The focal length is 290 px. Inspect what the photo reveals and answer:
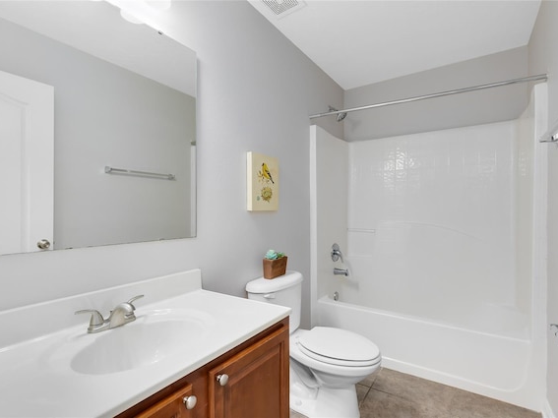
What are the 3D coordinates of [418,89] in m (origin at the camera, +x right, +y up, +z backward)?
(1.31, 1.11, -2.64)

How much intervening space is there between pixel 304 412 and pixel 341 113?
2100mm

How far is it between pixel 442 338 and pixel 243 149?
1777 mm

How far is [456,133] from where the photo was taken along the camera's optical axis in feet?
7.97

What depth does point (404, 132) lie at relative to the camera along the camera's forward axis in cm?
271

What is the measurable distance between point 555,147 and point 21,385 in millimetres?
2281

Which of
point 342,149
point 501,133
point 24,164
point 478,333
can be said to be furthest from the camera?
point 342,149

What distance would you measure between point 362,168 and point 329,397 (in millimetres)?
2027

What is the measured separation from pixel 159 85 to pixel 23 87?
19.7 inches

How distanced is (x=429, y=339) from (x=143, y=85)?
2237mm

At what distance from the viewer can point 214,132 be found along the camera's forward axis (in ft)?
4.95

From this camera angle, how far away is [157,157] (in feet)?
4.15

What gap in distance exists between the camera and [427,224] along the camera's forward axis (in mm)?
2549

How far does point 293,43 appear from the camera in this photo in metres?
2.17

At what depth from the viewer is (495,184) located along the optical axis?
229 centimetres

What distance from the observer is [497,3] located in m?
1.73

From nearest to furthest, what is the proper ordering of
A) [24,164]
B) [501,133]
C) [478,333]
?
1. [24,164]
2. [478,333]
3. [501,133]

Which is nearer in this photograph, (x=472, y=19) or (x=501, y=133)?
(x=472, y=19)

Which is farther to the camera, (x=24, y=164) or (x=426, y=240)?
(x=426, y=240)

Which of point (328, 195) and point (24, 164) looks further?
point (328, 195)

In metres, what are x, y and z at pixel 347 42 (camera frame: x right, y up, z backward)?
(0.52, 1.26, -2.16)

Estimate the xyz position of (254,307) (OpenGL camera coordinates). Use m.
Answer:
(-0.09, -0.38, -1.12)

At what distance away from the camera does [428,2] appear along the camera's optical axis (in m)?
1.74
